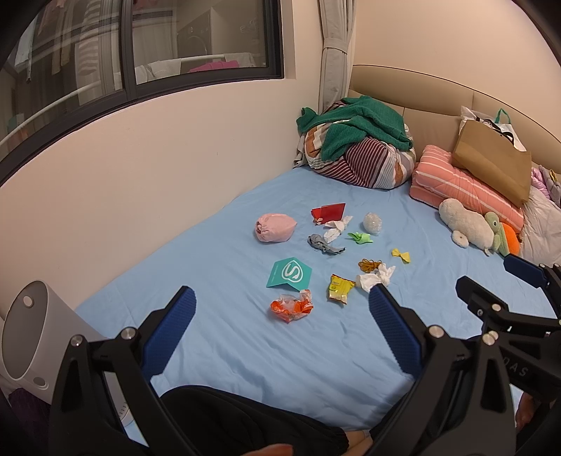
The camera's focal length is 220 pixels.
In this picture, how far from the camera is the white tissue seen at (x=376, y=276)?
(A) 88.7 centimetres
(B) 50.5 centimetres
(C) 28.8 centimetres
B
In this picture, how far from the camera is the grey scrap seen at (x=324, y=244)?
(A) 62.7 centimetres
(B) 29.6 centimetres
A
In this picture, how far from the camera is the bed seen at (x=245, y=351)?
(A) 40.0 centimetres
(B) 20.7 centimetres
A
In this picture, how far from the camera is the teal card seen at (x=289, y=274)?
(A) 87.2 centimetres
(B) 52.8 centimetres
B
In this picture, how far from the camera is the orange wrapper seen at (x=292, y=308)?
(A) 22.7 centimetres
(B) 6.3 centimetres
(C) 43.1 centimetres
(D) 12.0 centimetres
C
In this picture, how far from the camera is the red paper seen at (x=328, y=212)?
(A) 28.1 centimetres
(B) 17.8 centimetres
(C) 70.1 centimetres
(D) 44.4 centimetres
C
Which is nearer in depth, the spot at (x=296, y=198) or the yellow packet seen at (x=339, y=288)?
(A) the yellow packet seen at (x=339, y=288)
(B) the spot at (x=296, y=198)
A
